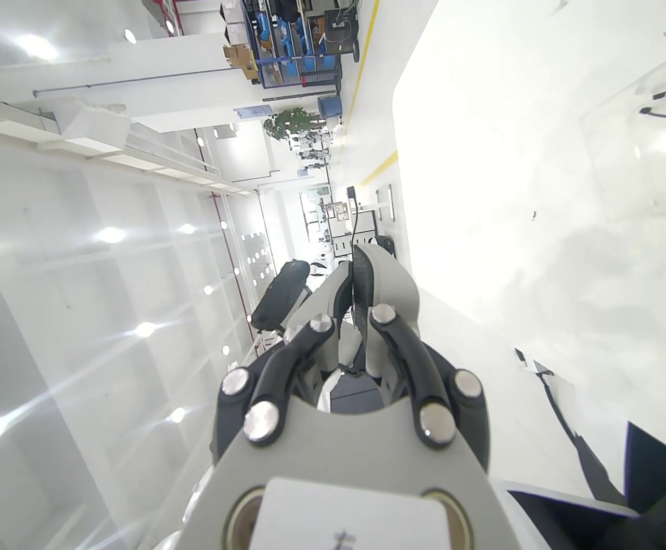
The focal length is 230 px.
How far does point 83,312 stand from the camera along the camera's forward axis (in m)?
3.490

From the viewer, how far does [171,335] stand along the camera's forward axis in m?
4.662

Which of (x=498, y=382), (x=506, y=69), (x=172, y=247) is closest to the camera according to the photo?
(x=506, y=69)

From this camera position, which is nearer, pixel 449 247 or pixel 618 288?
pixel 618 288

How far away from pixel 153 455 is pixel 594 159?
607.2 centimetres

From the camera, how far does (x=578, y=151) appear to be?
0.762 feet

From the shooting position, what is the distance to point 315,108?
5.035m

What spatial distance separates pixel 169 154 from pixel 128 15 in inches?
95.85

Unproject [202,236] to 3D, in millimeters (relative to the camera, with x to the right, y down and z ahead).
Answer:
(-3990, -540, 6138)

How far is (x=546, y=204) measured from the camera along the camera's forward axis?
0.275 m

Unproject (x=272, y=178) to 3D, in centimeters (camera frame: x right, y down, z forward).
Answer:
(-233.7, -228.0, 675.0)

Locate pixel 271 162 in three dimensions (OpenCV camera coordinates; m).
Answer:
(-2.316, -2.692, 6.602)

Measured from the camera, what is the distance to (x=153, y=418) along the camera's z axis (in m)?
3.988

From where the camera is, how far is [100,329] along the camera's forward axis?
11.889ft

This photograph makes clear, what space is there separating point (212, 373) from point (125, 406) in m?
1.709

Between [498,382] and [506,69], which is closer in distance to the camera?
[506,69]

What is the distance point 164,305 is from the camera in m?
4.685

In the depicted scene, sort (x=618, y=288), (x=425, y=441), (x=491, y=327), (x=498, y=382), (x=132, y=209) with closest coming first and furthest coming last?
(x=425, y=441) → (x=618, y=288) → (x=491, y=327) → (x=498, y=382) → (x=132, y=209)

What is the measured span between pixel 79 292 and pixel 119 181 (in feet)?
7.402

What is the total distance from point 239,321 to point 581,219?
7567 millimetres

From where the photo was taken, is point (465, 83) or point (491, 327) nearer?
point (465, 83)

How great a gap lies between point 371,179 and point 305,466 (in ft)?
13.004

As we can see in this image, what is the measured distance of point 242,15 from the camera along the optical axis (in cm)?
378.5
